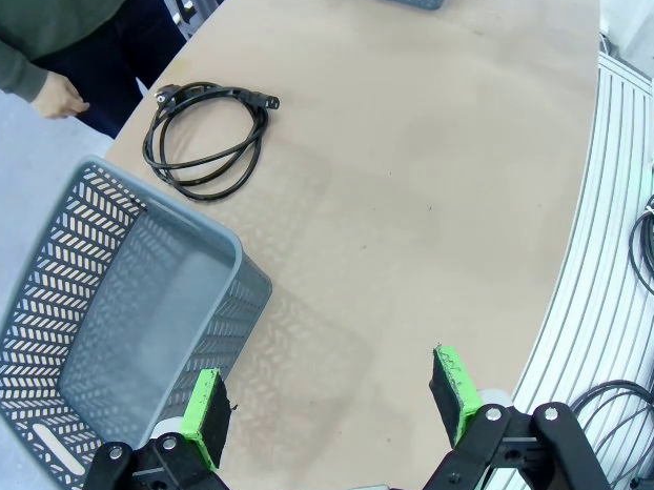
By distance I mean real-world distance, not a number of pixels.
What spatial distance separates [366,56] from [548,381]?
0.522 meters

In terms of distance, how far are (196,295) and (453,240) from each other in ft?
0.936

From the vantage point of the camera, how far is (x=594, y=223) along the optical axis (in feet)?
1.668

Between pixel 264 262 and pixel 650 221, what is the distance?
614mm

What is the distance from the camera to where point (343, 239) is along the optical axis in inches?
15.79

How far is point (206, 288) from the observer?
1.321ft

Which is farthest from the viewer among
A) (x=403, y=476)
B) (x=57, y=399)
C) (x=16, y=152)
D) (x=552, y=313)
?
(x=16, y=152)

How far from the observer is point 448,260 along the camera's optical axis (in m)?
0.382

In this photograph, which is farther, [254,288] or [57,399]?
[57,399]

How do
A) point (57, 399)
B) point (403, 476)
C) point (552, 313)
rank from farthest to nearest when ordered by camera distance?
1. point (552, 313)
2. point (57, 399)
3. point (403, 476)

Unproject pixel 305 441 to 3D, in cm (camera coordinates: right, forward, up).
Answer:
(-2.2, 35.2, -19.9)

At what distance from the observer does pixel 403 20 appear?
473 mm

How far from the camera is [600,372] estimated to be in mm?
452

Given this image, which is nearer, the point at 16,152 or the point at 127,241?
the point at 127,241

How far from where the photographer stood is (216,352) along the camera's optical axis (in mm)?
313

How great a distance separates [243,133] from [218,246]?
0.519ft

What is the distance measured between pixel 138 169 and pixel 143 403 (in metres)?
0.298

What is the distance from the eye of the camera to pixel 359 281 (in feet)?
1.272

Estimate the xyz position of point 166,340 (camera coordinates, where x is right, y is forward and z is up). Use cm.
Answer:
(-18.0, 39.3, -10.6)

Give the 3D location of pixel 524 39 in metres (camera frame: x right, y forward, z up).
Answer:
(0.286, 0.445, 0.299)

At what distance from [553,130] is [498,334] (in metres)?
0.263

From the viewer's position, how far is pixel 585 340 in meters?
0.469

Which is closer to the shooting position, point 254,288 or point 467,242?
point 254,288
